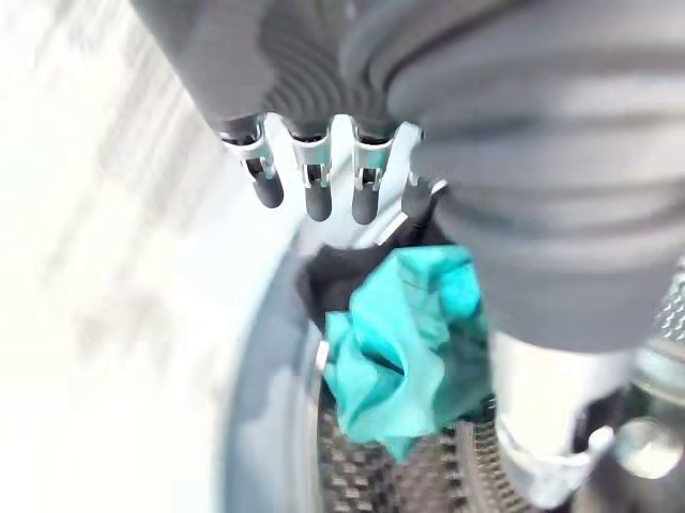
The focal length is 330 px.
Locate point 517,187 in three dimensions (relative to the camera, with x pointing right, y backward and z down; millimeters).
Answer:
(26, -52, -14)

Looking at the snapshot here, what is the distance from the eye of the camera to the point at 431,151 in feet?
0.20

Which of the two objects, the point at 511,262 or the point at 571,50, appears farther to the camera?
the point at 511,262

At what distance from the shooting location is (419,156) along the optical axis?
6.7 cm

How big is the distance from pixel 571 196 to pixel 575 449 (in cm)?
6.6

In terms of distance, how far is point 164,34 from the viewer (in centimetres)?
6.4

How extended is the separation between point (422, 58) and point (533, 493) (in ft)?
0.35

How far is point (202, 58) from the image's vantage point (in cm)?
6.6

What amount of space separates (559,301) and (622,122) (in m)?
0.03

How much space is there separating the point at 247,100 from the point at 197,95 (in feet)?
0.04

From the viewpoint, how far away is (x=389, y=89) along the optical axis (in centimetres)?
6.0

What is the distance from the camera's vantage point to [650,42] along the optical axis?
0.111ft

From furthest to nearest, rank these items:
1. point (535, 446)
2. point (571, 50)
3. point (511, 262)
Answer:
point (535, 446)
point (511, 262)
point (571, 50)

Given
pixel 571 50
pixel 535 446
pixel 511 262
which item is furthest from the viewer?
pixel 535 446

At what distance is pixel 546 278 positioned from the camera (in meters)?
0.06

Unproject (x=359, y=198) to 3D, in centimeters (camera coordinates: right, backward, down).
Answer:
(0.5, -16.3, -3.8)

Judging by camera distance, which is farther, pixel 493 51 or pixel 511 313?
pixel 511 313

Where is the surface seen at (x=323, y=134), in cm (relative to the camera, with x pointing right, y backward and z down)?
(-1.0, -12.5, -5.3)

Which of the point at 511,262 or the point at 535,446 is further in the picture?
the point at 535,446

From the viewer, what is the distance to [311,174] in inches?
5.93

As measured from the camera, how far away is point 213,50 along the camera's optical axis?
0.06m

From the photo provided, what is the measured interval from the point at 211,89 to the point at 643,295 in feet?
0.31

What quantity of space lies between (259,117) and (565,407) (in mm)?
110
